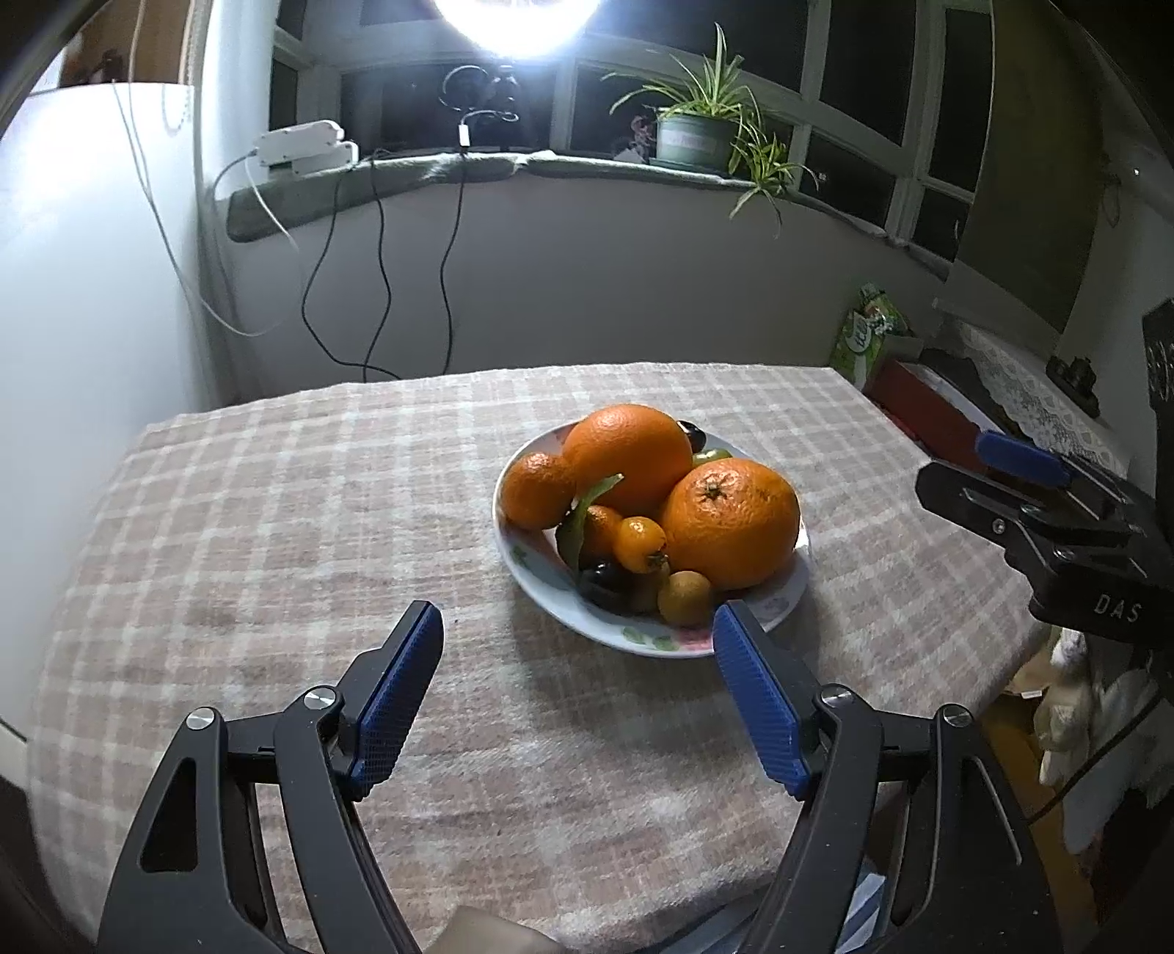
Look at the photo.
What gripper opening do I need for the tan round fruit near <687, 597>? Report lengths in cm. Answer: Probably around 2.6 centimetres.
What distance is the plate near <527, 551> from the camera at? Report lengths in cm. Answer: 22.0 centimetres or so.
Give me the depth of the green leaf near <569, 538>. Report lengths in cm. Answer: 21.4 centimetres, roughly.
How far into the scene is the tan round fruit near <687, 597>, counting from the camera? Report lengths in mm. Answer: Looks like 194 millimetres.
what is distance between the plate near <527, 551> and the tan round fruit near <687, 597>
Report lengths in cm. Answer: Somewhere around 8.0 centimetres.
